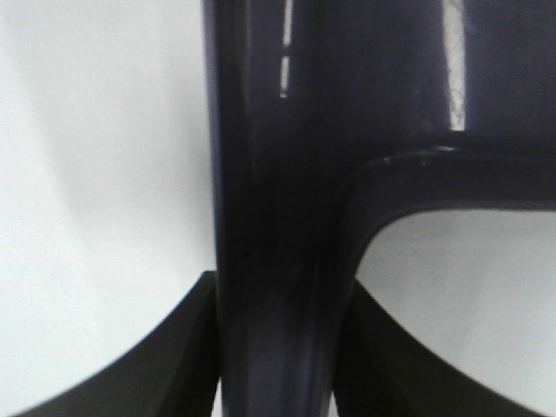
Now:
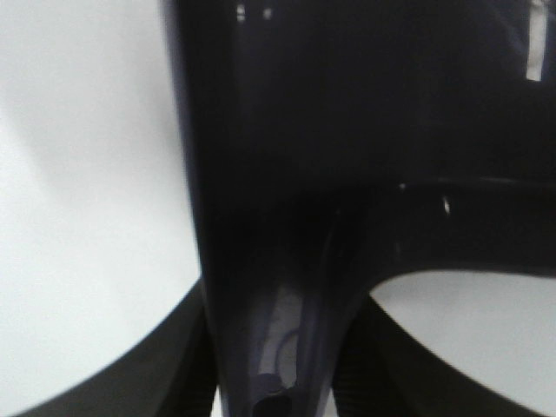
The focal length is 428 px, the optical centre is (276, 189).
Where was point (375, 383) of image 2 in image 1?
on the gripper
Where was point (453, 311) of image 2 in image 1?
[481, 284]
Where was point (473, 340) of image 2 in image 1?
[497, 316]
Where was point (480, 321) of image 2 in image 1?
[503, 296]
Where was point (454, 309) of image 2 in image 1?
[482, 283]
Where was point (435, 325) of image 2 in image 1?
[466, 298]
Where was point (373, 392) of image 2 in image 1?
on the gripper
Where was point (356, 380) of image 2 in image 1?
on the gripper
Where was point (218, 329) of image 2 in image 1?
on the gripper
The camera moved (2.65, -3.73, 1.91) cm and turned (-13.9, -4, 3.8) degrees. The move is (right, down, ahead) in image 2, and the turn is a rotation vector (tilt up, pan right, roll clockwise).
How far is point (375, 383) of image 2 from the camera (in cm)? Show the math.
In image 1: it moves with the camera, so can't triangulate
Estimated depth: about 7.4 cm
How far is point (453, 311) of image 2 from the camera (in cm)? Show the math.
In image 1: (481, 284)
Lens distortion: small
With the camera's turn undone = (481, 284) rotated by (13.9, 4, -3.8) degrees = (517, 165)
Parallax in y = 165 - 311 = -146 px
Pixels from centre = 165 - 189 = -24 px
Depth = (focal length * move down - pixels from centre * move ahead) / parallax = (428 * (-3.73) - (-24) * 1.91) / (-146) = (-1596.44 - (-45.84)) / (-146) = -1550.6 / (-146) = 10.6 cm
